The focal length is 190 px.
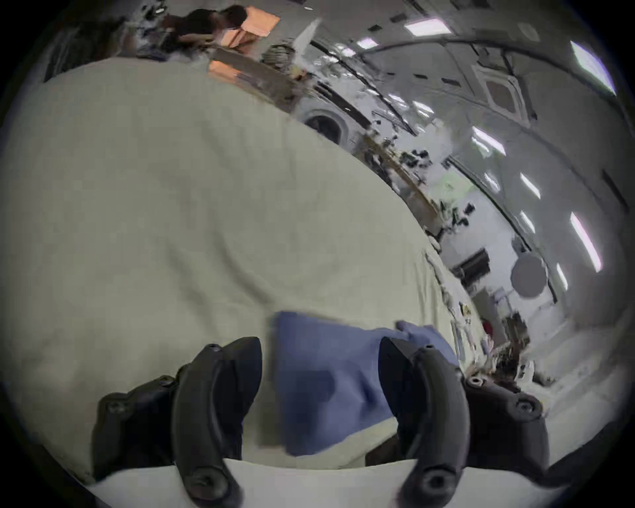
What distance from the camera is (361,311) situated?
0.258 meters

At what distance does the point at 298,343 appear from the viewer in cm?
16.3

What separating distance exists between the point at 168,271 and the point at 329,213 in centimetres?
28.7

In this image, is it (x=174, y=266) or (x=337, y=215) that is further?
(x=337, y=215)

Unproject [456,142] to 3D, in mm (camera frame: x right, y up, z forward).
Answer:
(5261, 4241, 5016)

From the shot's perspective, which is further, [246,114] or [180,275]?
[246,114]

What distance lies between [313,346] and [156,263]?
0.525 feet

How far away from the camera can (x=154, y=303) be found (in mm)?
101

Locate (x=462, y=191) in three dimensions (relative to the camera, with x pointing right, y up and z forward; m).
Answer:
(3.906, 1.708, 3.918)

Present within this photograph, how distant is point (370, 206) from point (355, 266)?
1.056 feet

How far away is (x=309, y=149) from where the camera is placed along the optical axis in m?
0.517

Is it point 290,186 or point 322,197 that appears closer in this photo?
point 290,186

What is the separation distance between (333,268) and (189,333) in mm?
202

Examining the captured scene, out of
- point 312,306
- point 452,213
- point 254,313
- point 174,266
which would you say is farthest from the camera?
point 452,213

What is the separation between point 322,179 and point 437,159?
25.128 feet

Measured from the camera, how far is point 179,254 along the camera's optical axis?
0.133 m

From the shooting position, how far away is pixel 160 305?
0.341 feet

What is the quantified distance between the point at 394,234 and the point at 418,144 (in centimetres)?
737.6

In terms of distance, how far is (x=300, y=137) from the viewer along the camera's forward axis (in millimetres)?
555

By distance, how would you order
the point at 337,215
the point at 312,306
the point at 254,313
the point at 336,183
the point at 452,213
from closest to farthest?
the point at 254,313
the point at 312,306
the point at 337,215
the point at 336,183
the point at 452,213

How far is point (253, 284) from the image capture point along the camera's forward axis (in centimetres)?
17.0

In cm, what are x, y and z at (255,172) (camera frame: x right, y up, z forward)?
(-9.8, 12.9, 27.0)

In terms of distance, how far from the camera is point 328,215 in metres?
0.346
